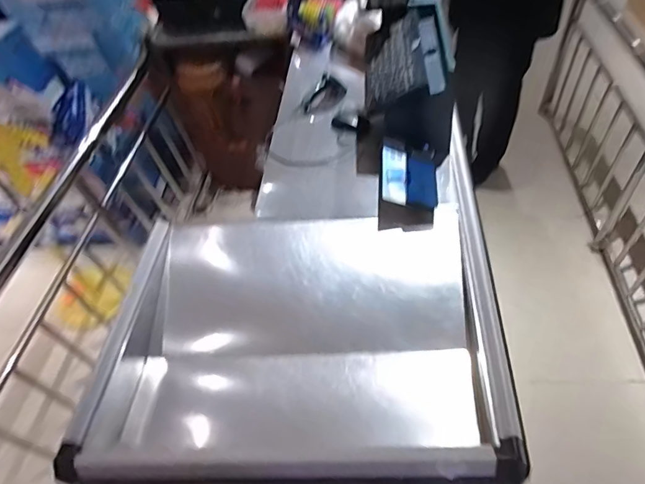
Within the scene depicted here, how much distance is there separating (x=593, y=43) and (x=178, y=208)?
2.255 m

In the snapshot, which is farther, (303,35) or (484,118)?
(484,118)

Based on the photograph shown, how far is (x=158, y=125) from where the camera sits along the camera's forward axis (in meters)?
2.233

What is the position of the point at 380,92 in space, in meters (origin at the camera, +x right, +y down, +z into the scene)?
(0.144, -0.365, 1.062)

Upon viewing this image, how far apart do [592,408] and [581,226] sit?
0.875 m

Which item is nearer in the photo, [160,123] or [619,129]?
[619,129]

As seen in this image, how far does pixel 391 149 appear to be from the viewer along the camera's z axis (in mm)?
1099

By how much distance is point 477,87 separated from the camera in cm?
205.1

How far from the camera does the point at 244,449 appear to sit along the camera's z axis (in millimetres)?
900

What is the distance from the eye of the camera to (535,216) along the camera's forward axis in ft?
7.510

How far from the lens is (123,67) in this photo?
247.7cm

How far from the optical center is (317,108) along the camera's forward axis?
4.672 ft

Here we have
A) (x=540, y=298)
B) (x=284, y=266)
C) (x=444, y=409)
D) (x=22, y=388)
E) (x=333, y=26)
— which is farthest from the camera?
(x=540, y=298)

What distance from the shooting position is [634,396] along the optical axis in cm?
157.3

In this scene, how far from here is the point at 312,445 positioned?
85.4cm

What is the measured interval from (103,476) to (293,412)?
1.095 ft

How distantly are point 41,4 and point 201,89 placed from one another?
0.862 meters

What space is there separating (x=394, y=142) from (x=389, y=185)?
8.40 inches

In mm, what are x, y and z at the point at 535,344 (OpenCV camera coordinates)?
(1155, 553, 2280)

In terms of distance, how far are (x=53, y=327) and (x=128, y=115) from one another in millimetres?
1094

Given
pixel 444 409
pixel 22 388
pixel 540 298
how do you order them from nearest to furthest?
pixel 444 409
pixel 22 388
pixel 540 298

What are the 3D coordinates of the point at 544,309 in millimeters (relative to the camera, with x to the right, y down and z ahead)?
(1196, 365, 2257)

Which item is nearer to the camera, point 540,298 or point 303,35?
point 303,35
